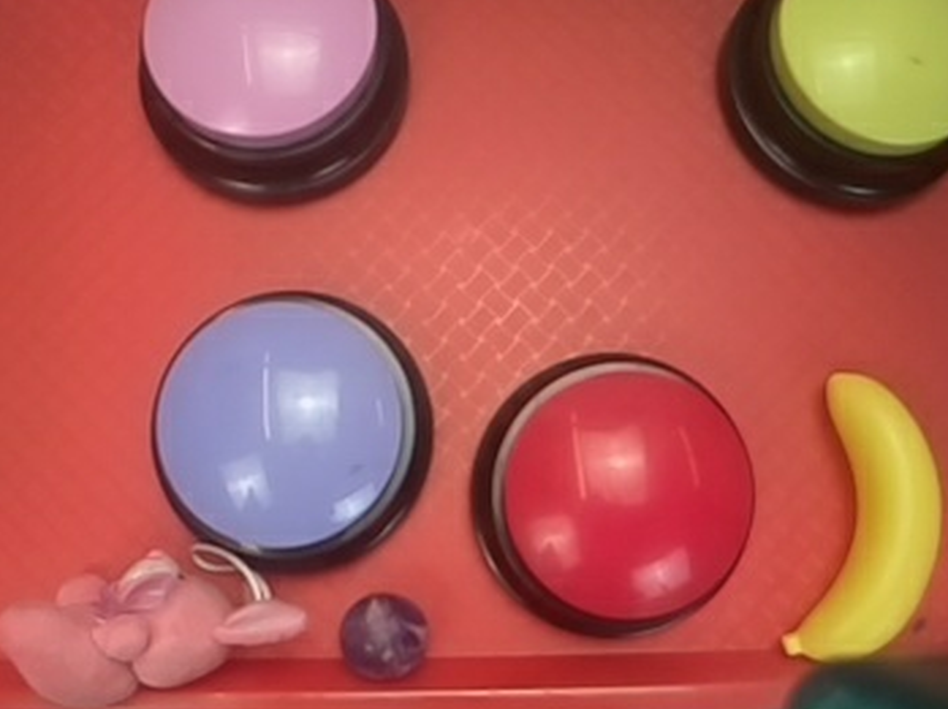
object width the lavender-blue button seen at column 289, row 427:
80 mm
the lavender-blue button seen at column 289, row 427 vs the red tray farther:
The red tray
Distance (the red tray seen at column 552, row 226, the yellow button seen at column 886, row 50):
113 mm
